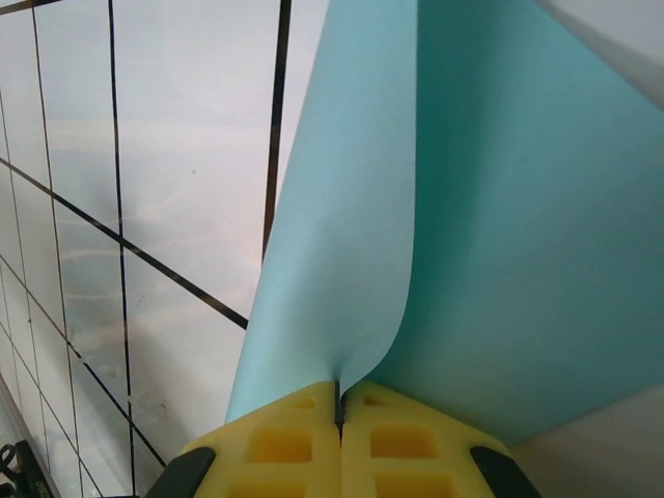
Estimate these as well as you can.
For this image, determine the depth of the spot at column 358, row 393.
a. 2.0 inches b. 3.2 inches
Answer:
b
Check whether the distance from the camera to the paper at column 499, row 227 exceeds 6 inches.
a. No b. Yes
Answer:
a
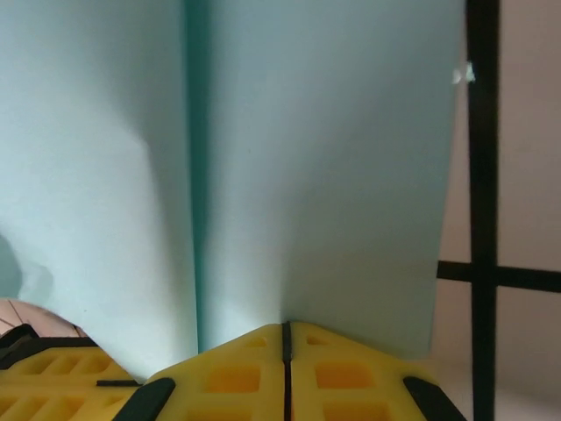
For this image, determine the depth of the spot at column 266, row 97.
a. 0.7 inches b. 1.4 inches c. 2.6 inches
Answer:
c
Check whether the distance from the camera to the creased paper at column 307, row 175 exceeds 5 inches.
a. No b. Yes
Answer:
a
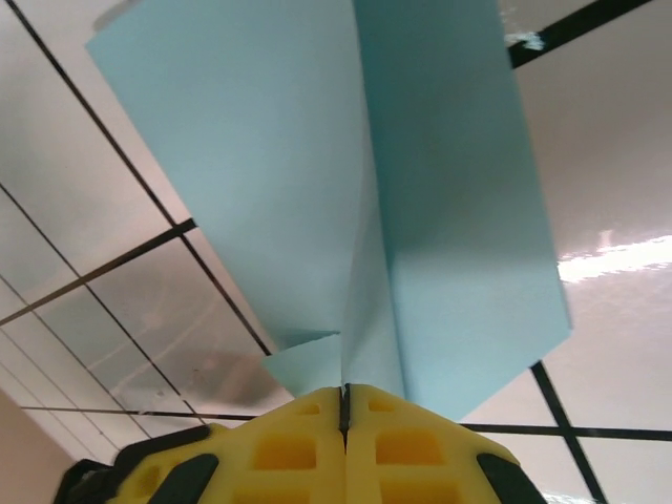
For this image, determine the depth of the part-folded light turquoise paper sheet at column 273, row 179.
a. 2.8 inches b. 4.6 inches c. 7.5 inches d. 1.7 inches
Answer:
b
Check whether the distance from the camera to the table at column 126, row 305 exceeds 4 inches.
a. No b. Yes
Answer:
b
